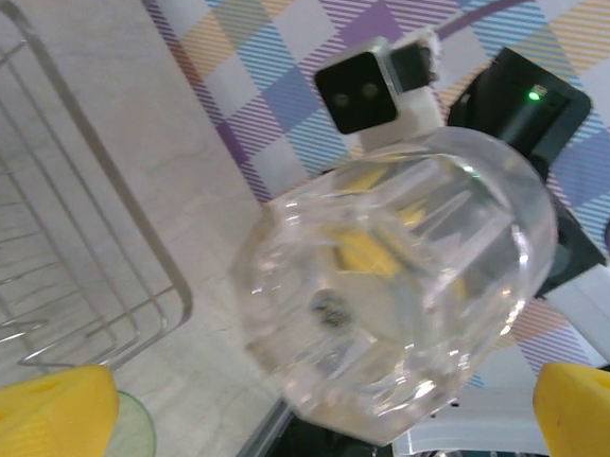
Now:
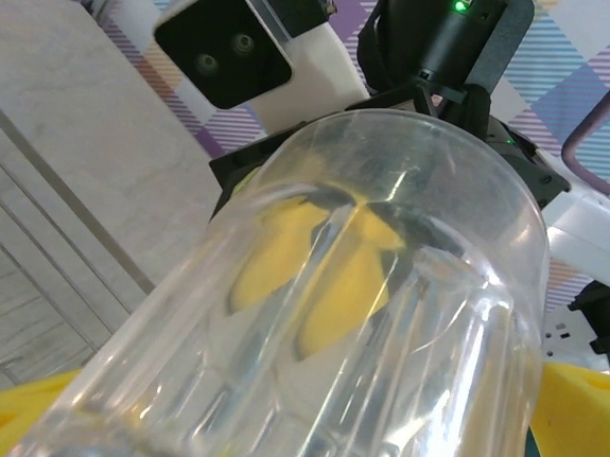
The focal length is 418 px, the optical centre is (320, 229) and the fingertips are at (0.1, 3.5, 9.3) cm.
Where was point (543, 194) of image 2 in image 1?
[584, 260]
